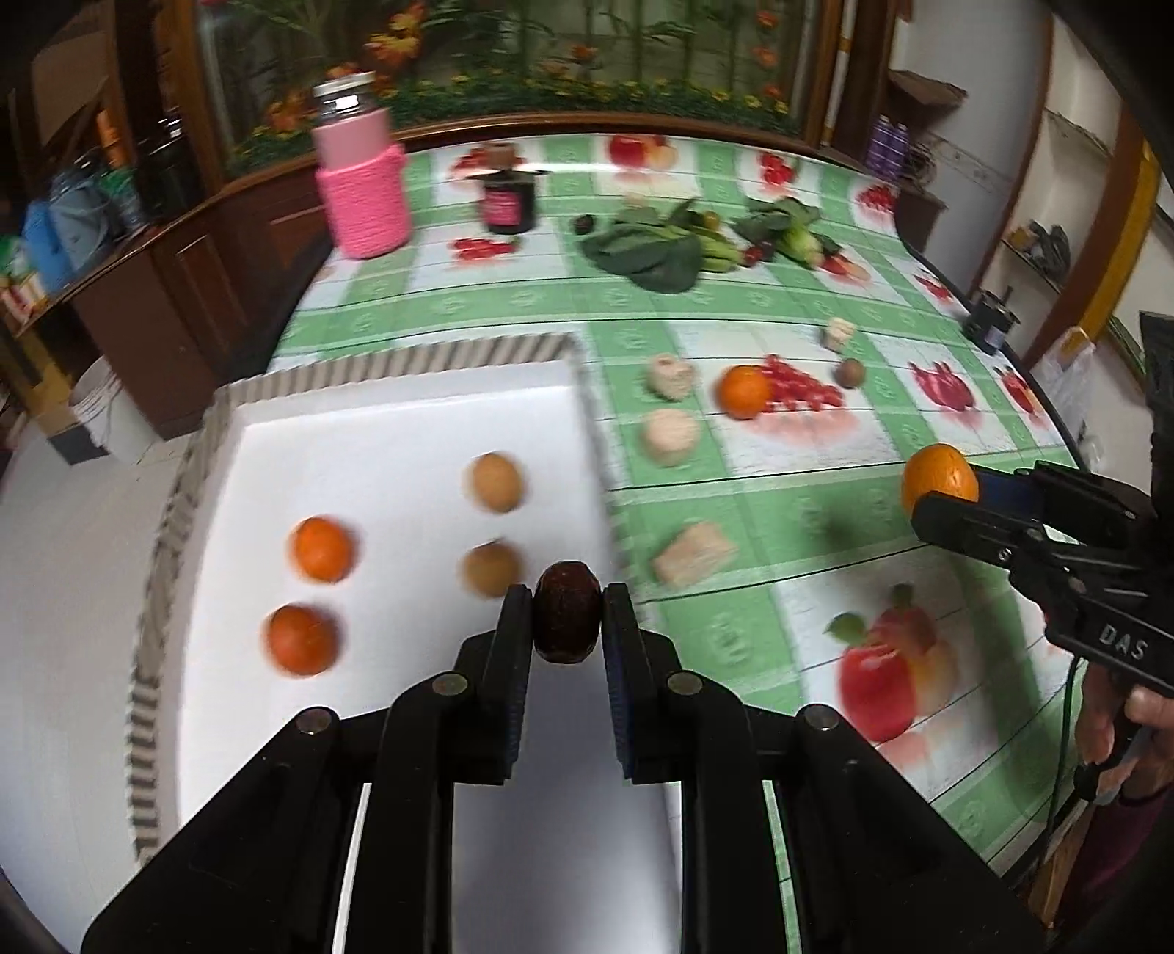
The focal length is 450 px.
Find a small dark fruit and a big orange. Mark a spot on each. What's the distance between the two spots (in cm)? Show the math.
Small dark fruit: at (569, 597), depth ≈ 11.7 cm
Big orange: at (743, 389), depth ≈ 23.6 cm
Gap in the image plane ≈ 12.8 cm
Depth gap = 23.6 - 11.7 = 11.9 cm
Total distance = √(gap in the image plane² + depth gap²) = √(12.8² + 11.9²) = 17.5 cm
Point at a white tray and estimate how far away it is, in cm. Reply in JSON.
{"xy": [560, 856], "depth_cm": 12.6}
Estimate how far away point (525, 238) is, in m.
0.38
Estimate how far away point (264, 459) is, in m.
0.23
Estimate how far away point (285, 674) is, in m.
0.16
